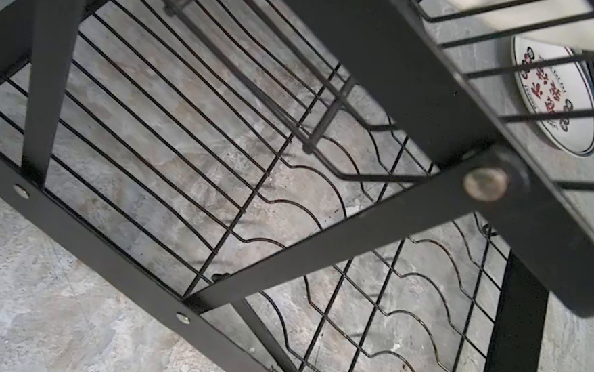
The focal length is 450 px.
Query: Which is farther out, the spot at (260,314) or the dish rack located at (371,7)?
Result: spot at (260,314)
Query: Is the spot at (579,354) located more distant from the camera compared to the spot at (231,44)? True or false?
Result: true
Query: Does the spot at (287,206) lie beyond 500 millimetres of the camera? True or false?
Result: false
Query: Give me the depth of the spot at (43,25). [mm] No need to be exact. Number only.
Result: 126
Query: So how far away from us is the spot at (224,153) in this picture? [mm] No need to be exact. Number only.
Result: 341
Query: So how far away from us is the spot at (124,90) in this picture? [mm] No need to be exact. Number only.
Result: 319
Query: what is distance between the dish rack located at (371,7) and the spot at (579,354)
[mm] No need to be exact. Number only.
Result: 565
